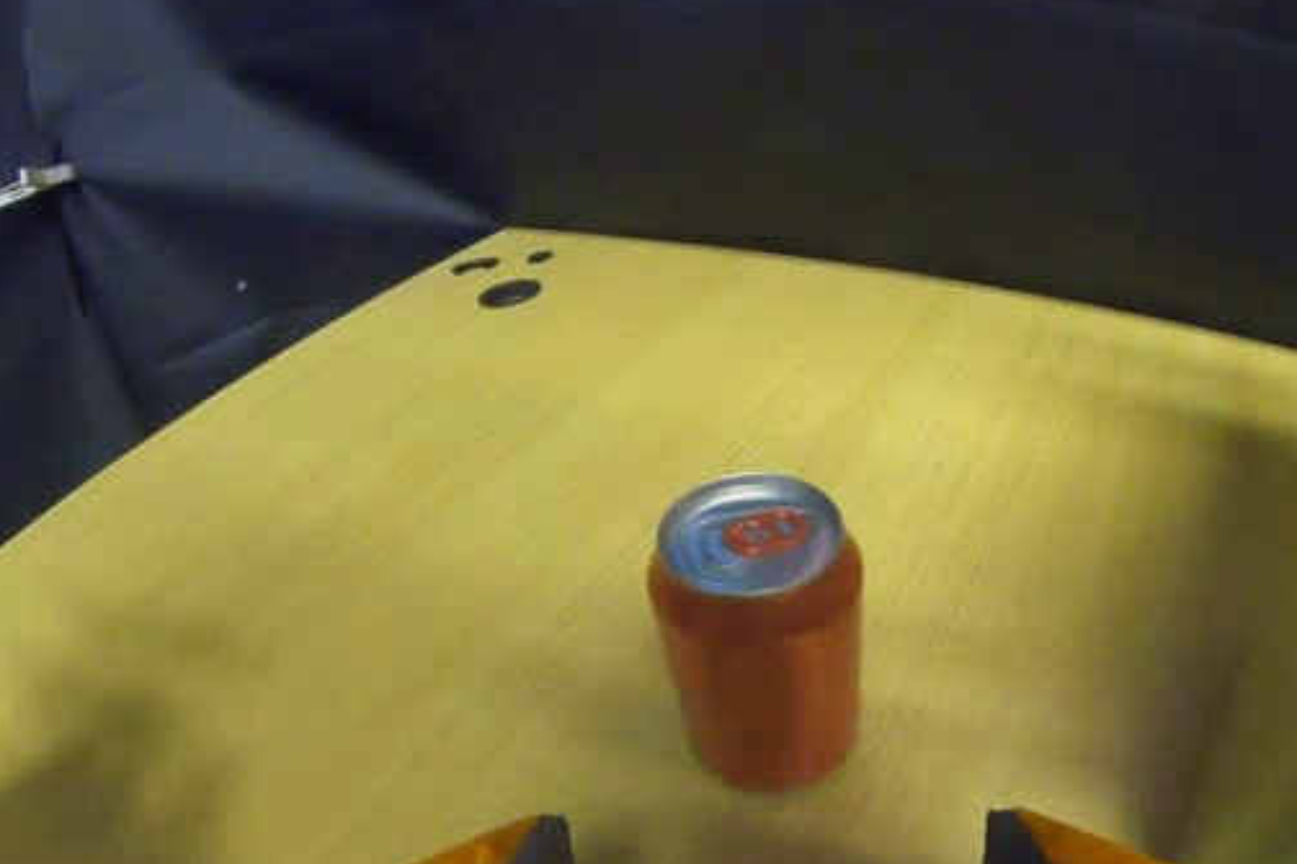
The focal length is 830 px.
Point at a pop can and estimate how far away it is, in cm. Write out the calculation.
Location: (756, 568)
Edges: (661, 631), (857, 631)
Size in the image = 857 - 661 = 196 px
Actual size ≈ 5.5 cm
Distance from the camera = focal length * actual size / size in the image = 830 * 5.5 / 196 = 23.3 cm
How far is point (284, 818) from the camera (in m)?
0.265
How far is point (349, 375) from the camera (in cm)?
56.6
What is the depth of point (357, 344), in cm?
61.0
